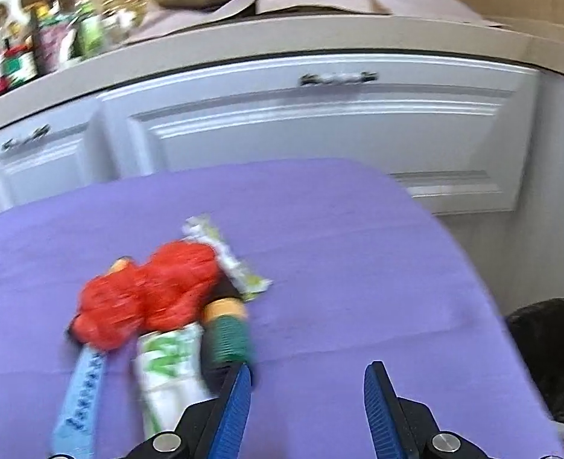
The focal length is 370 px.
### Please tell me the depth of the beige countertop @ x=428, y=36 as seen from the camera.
Roughly 21.2 in from the viewpoint.

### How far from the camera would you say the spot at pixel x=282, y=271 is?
I'd estimate 9.8 in.

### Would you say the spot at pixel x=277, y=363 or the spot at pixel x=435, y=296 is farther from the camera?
Farther: the spot at pixel x=435, y=296

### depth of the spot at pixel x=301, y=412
It's 6.1 in away.

